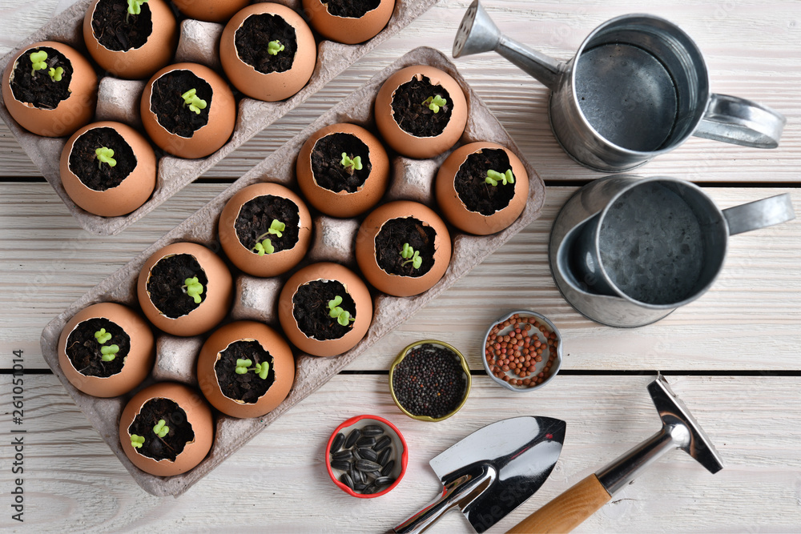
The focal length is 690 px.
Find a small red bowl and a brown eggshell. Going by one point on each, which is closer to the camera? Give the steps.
Small red bowl: at (395, 455), depth ≈ 36.5 cm
Brown eggshell: at (268, 346), depth ≈ 30.2 cm
Compare the depths: 30.2 < 36.5
Answer: brown eggshell
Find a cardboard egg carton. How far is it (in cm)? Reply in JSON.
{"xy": [270, 287], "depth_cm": 31.6}
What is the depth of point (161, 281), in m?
0.302
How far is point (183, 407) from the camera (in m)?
0.302
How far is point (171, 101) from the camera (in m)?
0.309
